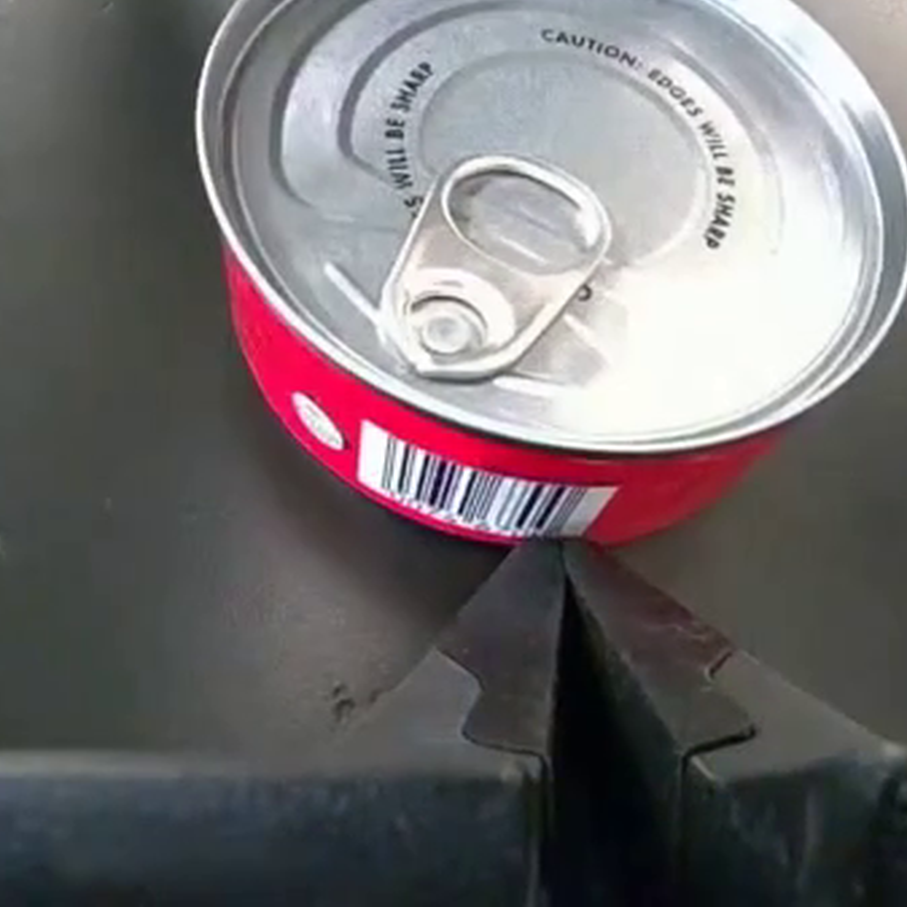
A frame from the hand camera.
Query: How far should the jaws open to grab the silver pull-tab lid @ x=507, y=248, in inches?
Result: ~0.8 in
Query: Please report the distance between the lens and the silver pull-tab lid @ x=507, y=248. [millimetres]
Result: ~100 mm
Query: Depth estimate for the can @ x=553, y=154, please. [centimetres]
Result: ~10.7 cm
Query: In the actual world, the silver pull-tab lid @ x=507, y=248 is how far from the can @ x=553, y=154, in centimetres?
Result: ~1.6 cm
